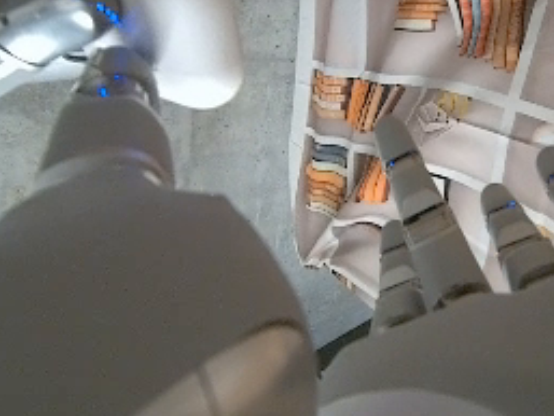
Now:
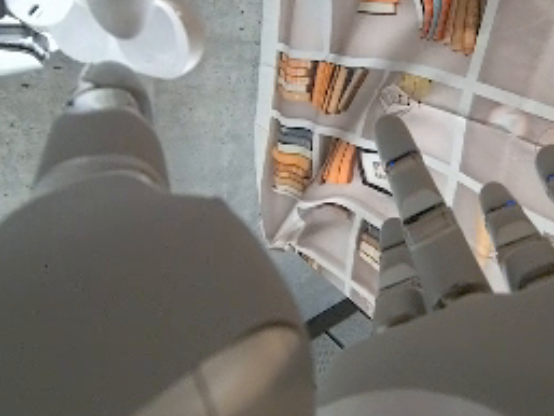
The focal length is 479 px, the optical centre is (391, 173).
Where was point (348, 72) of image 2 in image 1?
[384, 89]
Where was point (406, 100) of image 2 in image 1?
[444, 118]
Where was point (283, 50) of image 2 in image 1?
[318, 68]
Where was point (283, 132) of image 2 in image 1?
[317, 149]
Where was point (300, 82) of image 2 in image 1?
[335, 100]
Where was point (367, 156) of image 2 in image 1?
hidden
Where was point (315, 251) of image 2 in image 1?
[348, 269]
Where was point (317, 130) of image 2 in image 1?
[352, 147]
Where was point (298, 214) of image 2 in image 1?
[332, 232]
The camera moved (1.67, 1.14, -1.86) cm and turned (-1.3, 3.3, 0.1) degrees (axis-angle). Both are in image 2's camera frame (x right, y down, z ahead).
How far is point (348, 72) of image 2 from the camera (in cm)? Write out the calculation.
Same point in image 1: (384, 89)
Lens distortion: small, but non-square pixels can throw off triangulation
Estimated depth: about 91.3 cm
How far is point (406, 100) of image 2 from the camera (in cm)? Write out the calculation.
Same point in image 1: (444, 118)
Lens distortion: small, but non-square pixels can throw off triangulation
Estimated depth: about 78.9 cm
